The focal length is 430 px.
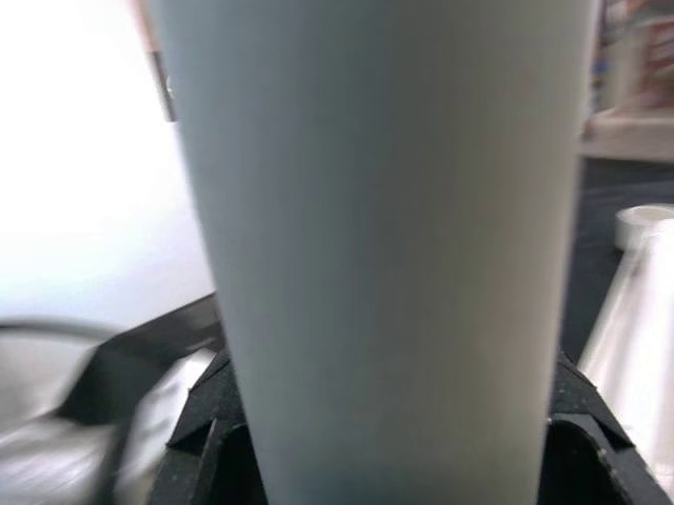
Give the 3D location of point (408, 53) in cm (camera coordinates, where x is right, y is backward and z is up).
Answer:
(0.6, -3.9, 1.8)

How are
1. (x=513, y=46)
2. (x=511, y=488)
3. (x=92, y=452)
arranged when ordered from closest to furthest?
(x=513, y=46) < (x=511, y=488) < (x=92, y=452)

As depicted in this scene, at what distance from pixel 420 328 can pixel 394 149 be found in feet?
0.070

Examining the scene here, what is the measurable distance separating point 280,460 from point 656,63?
111.5 centimetres

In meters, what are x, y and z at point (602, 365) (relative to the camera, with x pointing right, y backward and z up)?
(0.160, -0.256, -0.074)

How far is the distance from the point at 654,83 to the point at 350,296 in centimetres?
111.0

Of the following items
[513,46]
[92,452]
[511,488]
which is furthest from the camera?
[92,452]

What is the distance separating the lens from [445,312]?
0.162 feet

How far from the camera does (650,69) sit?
2.886 ft

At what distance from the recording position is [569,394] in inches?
2.58

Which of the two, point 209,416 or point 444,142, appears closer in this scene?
point 444,142

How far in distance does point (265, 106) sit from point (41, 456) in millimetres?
305

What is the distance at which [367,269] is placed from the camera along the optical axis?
47mm

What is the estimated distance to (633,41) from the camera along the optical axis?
88.8 centimetres

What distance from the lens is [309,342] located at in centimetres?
5.3

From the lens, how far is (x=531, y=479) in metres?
0.062

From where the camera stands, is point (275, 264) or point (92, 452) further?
point (92, 452)

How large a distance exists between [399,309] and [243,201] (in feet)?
0.071

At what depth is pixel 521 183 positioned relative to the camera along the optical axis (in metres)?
0.044

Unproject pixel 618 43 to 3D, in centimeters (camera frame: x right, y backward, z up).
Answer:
(60.1, -91.3, 43.3)

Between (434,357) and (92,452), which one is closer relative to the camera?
(434,357)

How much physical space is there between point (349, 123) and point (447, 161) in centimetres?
1.1

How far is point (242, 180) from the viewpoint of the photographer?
0.047 meters
